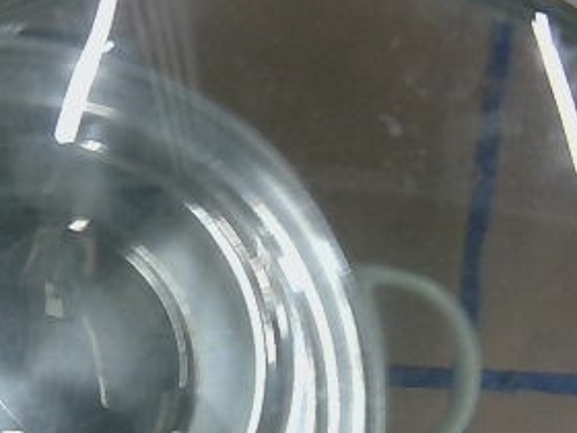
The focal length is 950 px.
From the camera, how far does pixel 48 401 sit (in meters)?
0.307

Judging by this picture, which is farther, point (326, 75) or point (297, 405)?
point (326, 75)

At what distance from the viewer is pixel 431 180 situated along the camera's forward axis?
444 mm

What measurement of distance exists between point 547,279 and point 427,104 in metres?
0.098

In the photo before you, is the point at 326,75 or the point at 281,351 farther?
the point at 326,75

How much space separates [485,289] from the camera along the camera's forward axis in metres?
0.448

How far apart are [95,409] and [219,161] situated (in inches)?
3.84

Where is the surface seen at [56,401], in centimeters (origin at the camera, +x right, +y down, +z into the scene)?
(-7.7, 6.1, 30.8)

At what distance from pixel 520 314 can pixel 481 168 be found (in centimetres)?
7.0

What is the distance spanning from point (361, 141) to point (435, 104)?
0.120 feet

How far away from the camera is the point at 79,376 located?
311mm

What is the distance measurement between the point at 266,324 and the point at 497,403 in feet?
0.607

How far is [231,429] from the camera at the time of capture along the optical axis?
312 millimetres

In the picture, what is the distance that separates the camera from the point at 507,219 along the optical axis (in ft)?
1.471

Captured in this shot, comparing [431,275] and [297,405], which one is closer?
[297,405]

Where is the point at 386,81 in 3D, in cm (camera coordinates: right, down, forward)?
(4.3, -5.9, 44.0)

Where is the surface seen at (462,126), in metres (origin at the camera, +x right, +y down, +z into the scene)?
(0.077, -0.039, 0.444)

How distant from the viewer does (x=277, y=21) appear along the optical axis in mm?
438

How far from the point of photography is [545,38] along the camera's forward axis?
0.202 m

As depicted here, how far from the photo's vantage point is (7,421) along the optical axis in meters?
0.302

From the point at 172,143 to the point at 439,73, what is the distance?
0.195 meters
